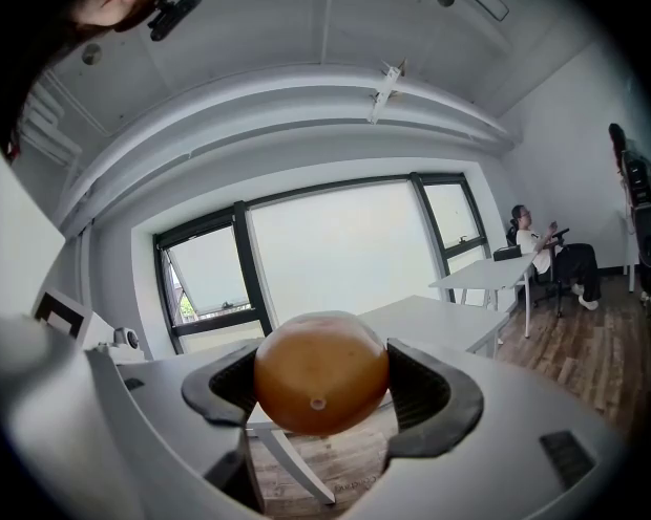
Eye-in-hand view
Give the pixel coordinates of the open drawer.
I can't see the open drawer here.
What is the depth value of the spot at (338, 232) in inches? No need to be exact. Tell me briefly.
About 51 inches from the camera.
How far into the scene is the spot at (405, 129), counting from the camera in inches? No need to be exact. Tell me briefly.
Maybe 40 inches.
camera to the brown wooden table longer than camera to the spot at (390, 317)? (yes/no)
There isn't a brown wooden table in this view.
